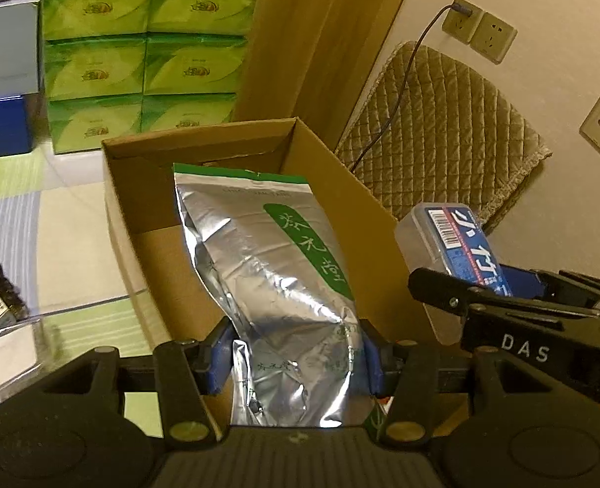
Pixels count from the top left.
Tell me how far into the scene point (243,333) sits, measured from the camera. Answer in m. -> 0.130 meters.
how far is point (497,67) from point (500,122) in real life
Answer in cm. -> 13.8 centimeters.
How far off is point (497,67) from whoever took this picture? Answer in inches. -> 24.0 inches.
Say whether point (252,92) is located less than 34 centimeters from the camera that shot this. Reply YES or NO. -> NO.
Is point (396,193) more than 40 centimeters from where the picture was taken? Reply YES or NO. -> YES.
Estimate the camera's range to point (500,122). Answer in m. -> 0.587 meters.
